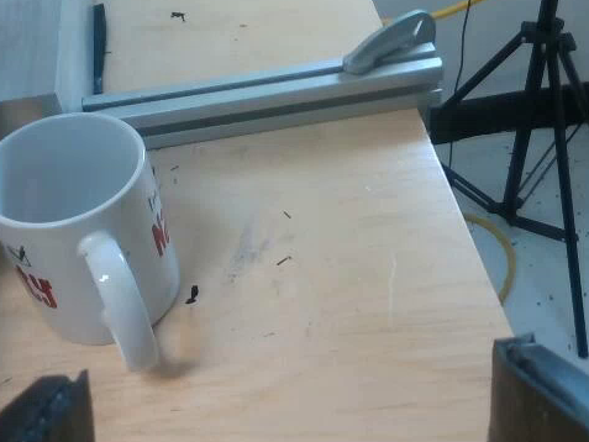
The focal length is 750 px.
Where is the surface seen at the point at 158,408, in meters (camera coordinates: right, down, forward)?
(-0.067, 0.093, 0.370)

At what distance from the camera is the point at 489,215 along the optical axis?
1437 millimetres

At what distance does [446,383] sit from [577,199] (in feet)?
3.922

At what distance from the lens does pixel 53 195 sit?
0.403 m

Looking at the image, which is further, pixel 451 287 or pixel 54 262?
pixel 451 287

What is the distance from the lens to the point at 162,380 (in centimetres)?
38.1

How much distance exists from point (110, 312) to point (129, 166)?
0.087 m

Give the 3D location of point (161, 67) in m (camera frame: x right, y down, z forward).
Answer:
(-0.101, -0.117, 0.575)

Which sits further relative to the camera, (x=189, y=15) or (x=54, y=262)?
(x=189, y=15)

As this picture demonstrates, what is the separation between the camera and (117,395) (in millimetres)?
376

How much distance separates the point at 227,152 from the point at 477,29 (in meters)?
0.988

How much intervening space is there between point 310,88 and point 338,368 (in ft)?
0.648

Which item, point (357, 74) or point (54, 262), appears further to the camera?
point (357, 74)

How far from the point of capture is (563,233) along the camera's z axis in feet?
4.417

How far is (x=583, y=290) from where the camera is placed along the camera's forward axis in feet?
4.294

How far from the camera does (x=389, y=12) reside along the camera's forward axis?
129.2 cm

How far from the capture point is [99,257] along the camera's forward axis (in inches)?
13.07

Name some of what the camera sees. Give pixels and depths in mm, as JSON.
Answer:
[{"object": "black tripod", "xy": [552, 72], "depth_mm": 1155}, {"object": "metal rail", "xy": [273, 93], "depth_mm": 492}, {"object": "white mug", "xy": [73, 230], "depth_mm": 333}]
